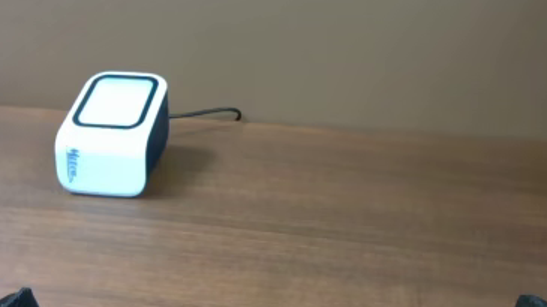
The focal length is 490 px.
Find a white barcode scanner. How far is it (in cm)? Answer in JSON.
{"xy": [114, 131], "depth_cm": 45.5}
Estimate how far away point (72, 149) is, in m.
0.450
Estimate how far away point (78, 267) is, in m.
0.376
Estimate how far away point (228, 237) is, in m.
0.414
